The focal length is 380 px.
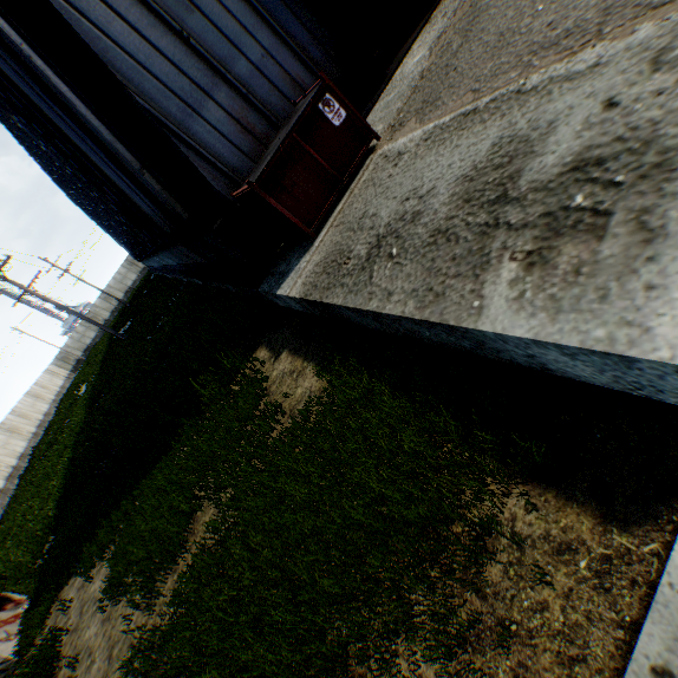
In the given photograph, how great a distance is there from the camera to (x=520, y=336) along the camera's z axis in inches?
83.1

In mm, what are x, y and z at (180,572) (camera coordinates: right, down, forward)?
(-1980, 2909, 4917)

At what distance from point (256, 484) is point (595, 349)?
3.67m

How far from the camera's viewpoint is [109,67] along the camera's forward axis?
17.7 feet

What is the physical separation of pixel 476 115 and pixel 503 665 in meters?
4.45

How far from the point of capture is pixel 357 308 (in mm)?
3700

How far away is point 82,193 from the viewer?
62.7 feet

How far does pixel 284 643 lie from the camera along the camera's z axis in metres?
2.95

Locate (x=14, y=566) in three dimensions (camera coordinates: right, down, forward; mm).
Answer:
(-9720, 6800, 11920)

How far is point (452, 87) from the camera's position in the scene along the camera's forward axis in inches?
183

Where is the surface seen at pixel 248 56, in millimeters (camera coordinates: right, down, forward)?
(-1514, -4771, 6209)

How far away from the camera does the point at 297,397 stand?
16.7ft

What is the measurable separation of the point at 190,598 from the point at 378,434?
314 centimetres

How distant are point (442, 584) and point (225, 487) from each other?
3.53 meters

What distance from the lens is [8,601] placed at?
9.13m

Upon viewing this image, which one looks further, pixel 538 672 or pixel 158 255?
pixel 158 255

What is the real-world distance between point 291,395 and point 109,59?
5.48m

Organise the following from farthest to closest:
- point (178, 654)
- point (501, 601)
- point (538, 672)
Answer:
point (178, 654), point (501, 601), point (538, 672)

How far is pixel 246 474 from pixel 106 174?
8029 mm

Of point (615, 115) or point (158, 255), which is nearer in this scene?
point (615, 115)

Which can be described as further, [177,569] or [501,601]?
[177,569]

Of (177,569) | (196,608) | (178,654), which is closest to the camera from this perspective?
(178,654)

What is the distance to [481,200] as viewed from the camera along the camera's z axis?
3.02 meters
